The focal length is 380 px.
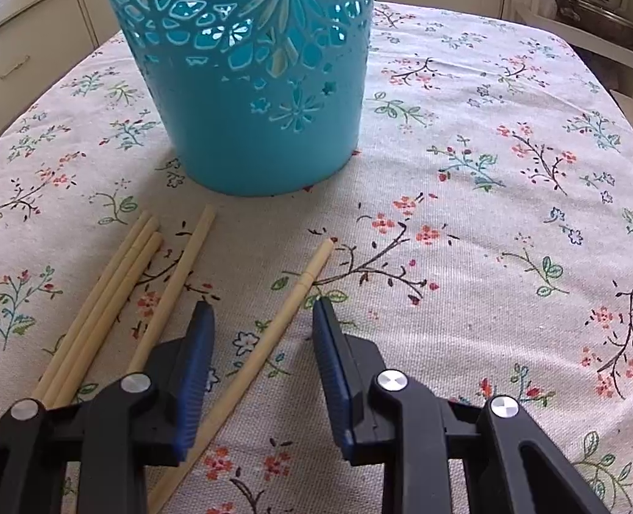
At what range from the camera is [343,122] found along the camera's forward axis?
0.513 feet

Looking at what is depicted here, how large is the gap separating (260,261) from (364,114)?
0.374ft

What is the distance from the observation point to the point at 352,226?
158 mm

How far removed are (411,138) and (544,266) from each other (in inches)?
3.84

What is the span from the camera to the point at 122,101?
0.752ft

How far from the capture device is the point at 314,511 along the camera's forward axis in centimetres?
9.1

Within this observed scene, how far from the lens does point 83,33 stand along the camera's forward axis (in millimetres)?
1059

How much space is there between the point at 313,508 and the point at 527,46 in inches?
14.77

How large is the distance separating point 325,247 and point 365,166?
5.4cm

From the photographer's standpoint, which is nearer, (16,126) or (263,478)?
(263,478)

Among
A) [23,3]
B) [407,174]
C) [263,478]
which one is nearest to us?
[263,478]

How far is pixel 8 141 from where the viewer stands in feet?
0.68

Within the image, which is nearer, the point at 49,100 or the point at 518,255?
the point at 518,255

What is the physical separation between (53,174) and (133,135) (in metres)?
0.06

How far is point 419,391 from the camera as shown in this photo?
0.258ft

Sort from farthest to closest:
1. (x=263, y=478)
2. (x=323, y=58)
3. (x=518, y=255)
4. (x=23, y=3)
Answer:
(x=23, y=3), (x=518, y=255), (x=323, y=58), (x=263, y=478)

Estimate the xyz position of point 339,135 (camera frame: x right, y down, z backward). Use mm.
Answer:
(11, -54, -161)

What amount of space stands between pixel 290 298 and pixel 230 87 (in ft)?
0.26

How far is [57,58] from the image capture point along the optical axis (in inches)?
38.97

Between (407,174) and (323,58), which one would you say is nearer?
(323,58)

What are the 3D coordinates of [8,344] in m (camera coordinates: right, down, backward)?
(-0.130, 0.043, -0.119)

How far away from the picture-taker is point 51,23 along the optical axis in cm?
88.4

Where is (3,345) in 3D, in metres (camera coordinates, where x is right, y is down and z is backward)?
(-0.133, 0.043, -0.118)
